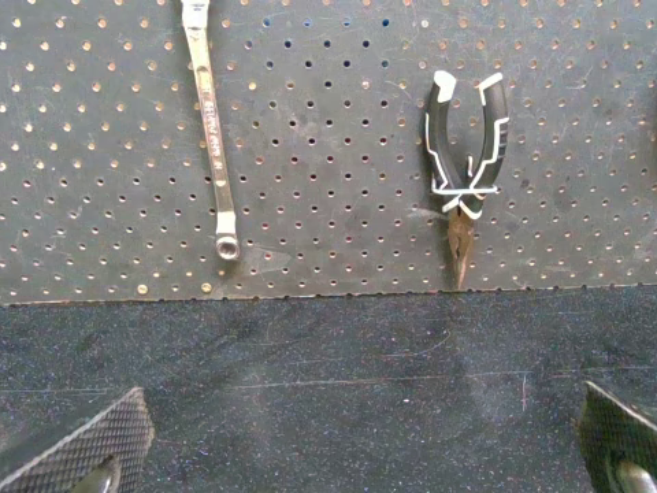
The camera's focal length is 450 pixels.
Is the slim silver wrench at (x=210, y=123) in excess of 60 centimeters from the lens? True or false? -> false
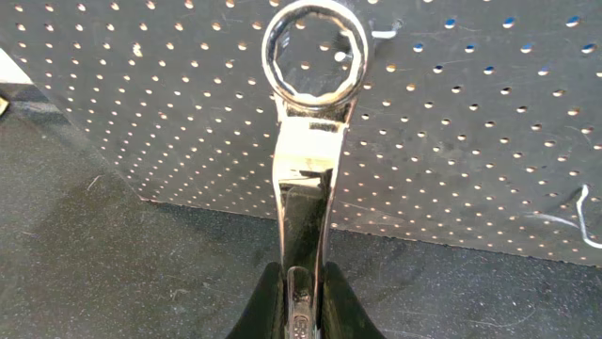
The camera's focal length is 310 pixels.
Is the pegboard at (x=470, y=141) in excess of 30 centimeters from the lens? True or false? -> false
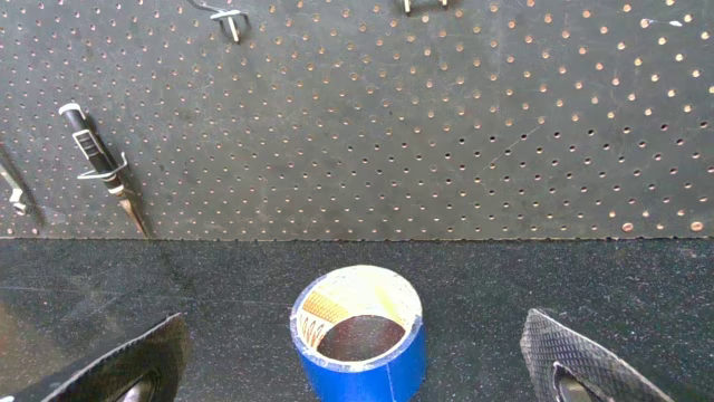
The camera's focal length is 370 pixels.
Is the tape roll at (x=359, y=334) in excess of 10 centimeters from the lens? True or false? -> true
